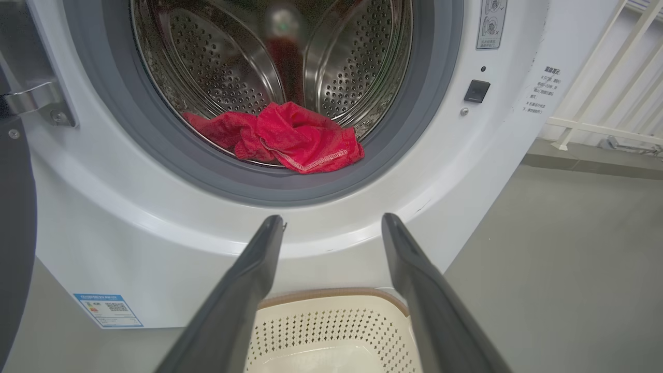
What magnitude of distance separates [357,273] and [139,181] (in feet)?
1.058

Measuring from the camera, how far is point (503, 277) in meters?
0.694

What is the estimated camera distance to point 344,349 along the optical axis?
484 mm

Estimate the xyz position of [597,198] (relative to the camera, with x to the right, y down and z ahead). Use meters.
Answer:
(1.293, -0.012, 1.170)

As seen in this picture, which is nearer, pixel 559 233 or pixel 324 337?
pixel 324 337

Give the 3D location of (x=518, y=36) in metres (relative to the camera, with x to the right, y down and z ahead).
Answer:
(0.179, -0.158, 0.232)

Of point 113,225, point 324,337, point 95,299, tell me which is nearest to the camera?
point 113,225

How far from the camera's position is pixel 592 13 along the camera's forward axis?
0.700 feet

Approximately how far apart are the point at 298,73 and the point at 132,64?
370 millimetres

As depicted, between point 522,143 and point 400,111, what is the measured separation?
153 millimetres

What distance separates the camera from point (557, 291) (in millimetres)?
681

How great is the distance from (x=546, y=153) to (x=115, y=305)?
1825mm

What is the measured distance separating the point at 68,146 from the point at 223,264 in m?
0.214

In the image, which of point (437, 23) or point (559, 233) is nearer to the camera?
point (437, 23)

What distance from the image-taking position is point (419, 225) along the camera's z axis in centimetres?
35.8

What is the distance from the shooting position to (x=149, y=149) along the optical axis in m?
0.254

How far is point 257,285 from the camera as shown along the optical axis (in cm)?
7.8

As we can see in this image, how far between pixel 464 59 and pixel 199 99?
546 millimetres

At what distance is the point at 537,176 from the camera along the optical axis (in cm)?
125.3

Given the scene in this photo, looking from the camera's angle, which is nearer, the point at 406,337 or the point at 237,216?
the point at 237,216

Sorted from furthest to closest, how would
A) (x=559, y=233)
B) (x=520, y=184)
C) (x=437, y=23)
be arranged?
(x=520, y=184) > (x=559, y=233) > (x=437, y=23)

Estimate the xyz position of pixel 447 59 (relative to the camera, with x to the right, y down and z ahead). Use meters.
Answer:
(0.111, -0.136, 0.239)

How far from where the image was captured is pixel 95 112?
22.5 cm
